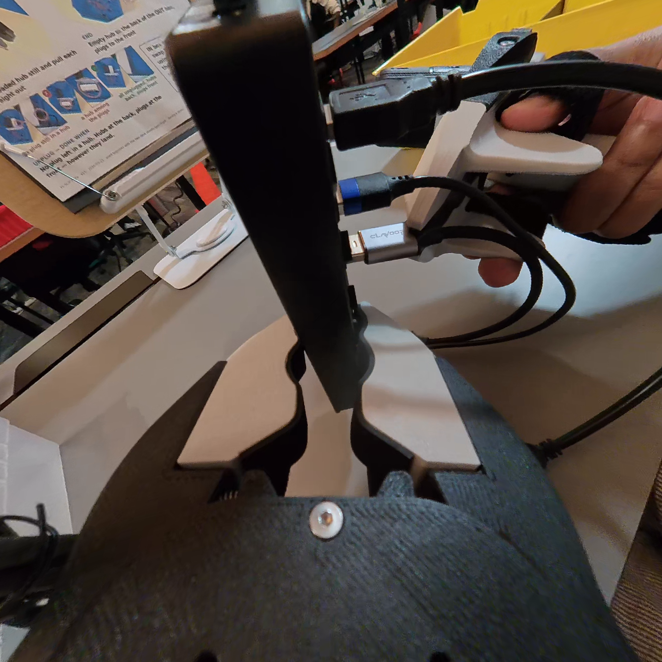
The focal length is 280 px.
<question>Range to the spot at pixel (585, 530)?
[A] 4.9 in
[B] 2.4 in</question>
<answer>[A] 4.9 in</answer>
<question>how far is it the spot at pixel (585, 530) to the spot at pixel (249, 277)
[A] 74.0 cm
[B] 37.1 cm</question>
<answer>[B] 37.1 cm</answer>
